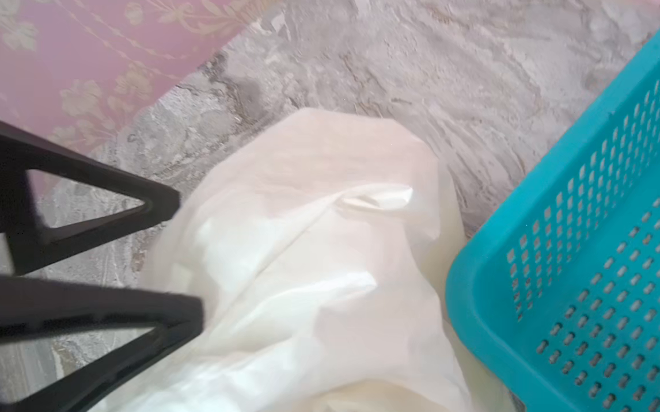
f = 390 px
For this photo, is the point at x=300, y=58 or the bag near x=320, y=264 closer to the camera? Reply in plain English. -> That's the bag near x=320, y=264.
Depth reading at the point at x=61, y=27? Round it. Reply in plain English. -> I'd say 49 cm.
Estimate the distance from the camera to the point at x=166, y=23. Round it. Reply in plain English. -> The point at x=166, y=23 sits about 56 cm away.
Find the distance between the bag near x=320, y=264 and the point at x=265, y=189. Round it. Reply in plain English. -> Around 4 cm, point to point.
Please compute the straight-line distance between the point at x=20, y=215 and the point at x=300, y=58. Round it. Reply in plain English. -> Just about 36 cm.
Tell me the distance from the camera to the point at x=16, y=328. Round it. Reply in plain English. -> Maybe 10 cm.
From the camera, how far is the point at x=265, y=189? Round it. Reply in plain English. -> Roughly 17 cm from the viewpoint.
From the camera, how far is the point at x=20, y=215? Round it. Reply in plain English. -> Roughly 18 cm from the viewpoint.
